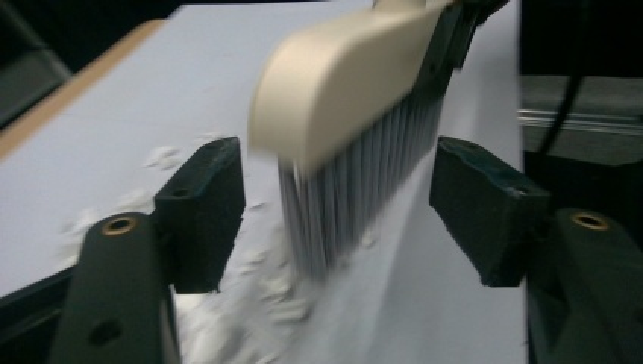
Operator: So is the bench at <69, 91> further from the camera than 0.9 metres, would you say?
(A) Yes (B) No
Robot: (B) No
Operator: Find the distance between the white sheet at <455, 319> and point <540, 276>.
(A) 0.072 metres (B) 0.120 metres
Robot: (B) 0.120 metres
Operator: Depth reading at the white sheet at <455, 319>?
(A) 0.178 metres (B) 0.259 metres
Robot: (A) 0.178 metres
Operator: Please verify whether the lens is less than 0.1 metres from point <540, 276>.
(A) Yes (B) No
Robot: (A) Yes
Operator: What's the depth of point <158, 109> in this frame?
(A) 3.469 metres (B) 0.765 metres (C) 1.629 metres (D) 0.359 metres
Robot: (D) 0.359 metres
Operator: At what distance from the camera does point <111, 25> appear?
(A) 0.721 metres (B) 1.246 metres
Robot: (B) 1.246 metres
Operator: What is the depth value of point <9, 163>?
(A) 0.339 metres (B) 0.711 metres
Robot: (A) 0.339 metres
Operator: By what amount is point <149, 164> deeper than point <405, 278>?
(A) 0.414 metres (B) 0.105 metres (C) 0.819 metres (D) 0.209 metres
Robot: (B) 0.105 metres
